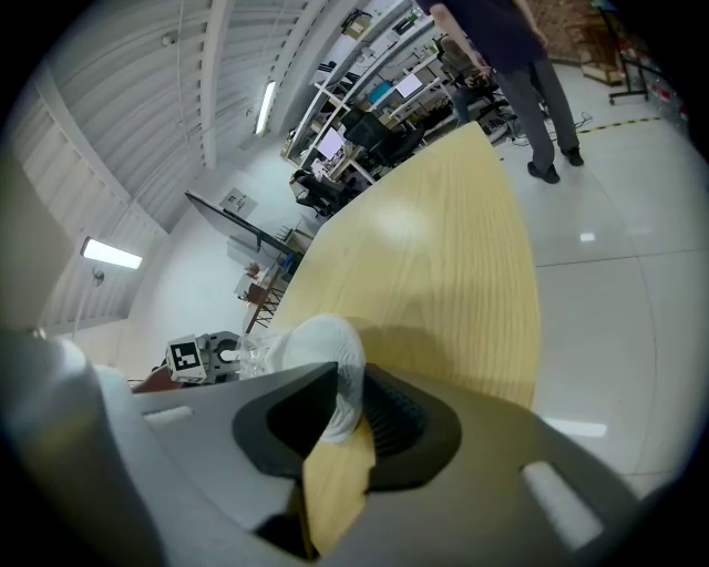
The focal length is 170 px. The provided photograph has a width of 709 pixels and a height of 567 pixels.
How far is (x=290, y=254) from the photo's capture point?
1.821 meters

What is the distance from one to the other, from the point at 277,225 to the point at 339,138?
1936 millimetres

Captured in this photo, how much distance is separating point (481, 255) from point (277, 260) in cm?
227.0

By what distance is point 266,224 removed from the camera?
9.568 ft

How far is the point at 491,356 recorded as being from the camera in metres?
0.075

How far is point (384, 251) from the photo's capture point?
0.218 meters

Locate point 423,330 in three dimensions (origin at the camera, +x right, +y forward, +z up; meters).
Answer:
(0.055, 0.121, -0.039)

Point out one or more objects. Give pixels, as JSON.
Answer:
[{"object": "white fabric", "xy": [321, 343]}]

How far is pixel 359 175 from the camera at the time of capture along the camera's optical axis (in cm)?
241.7

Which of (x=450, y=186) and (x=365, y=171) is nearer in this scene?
(x=450, y=186)

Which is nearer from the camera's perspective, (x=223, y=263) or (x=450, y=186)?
(x=450, y=186)

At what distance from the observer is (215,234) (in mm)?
2498

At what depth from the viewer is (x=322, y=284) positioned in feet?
1.098

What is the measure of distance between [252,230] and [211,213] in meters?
0.454

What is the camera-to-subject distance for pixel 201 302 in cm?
227.6

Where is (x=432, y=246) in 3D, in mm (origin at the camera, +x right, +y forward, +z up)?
(79, 156, 34)

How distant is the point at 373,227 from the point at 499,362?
258 mm

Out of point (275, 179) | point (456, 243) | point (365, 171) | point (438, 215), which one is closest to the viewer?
point (456, 243)
